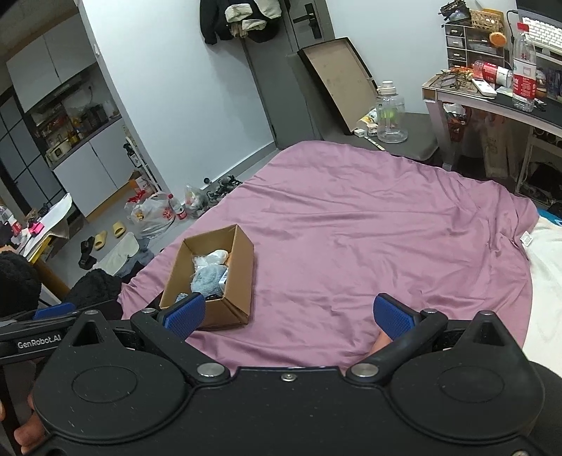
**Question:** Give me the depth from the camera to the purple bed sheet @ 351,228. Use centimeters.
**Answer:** roughly 58 centimeters

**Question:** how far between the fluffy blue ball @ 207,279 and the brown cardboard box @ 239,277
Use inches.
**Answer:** roughly 3 inches

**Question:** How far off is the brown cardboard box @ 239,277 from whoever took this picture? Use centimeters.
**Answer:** roughly 49 centimeters

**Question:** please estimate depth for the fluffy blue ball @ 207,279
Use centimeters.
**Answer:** roughly 50 centimeters

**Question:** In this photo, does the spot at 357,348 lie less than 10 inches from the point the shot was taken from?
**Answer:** no

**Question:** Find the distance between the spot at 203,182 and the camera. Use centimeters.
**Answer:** roughly 174 centimeters

